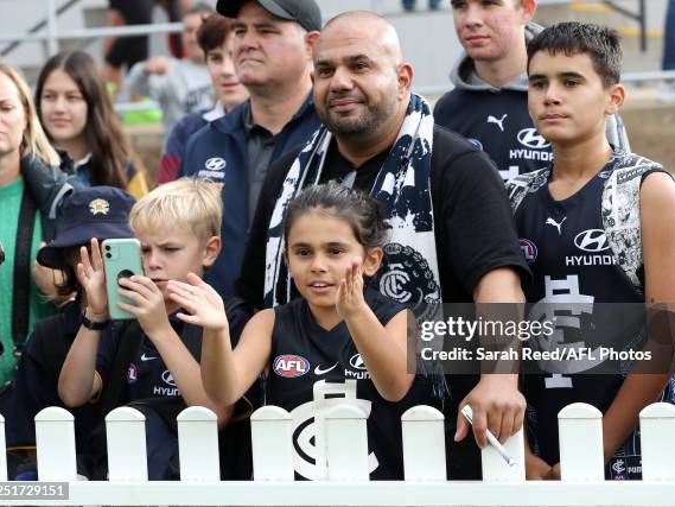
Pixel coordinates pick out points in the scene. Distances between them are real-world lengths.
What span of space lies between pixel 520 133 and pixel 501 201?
170 cm

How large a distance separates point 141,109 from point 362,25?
9.64 m

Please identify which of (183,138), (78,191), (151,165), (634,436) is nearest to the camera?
(634,436)

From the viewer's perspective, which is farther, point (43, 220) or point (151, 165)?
point (151, 165)

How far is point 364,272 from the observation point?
7.63 meters

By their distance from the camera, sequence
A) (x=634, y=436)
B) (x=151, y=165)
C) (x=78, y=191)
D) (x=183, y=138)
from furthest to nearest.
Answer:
(x=151, y=165)
(x=183, y=138)
(x=78, y=191)
(x=634, y=436)

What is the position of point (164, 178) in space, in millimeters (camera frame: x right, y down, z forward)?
(-716, -309, 11540)

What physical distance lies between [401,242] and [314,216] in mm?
286

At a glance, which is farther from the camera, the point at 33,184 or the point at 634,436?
the point at 33,184

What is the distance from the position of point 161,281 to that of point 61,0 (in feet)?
49.8

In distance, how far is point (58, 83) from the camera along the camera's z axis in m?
11.7

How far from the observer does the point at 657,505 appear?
22.1 feet

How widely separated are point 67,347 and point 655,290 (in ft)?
6.51

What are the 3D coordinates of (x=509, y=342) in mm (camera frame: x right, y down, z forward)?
(455, 235, 7386)

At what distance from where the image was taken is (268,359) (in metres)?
7.57

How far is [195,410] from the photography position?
7.23m

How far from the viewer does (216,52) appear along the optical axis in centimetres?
1237

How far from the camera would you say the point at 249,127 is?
10.5 metres

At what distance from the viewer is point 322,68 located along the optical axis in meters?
8.16

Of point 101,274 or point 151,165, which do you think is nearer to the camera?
point 101,274

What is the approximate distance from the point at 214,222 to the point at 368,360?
1.62 meters

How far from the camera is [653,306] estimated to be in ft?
24.2

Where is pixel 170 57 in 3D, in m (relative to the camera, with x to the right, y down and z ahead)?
(-1.11, -1.30, 18.61)
